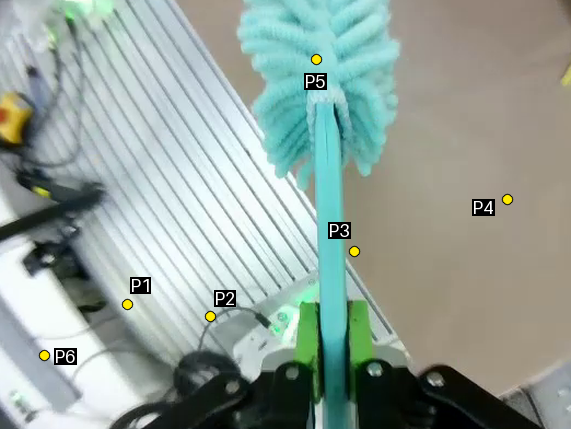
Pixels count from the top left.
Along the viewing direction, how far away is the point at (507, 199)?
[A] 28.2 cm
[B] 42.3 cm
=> [B] 42.3 cm
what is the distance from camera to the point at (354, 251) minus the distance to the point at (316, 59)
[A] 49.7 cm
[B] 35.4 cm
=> [B] 35.4 cm
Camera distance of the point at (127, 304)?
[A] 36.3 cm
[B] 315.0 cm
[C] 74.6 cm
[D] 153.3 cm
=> [C] 74.6 cm
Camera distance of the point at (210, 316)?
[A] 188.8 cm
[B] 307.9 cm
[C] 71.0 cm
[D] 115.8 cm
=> [C] 71.0 cm
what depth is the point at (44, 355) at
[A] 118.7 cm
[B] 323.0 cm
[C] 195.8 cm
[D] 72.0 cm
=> [D] 72.0 cm
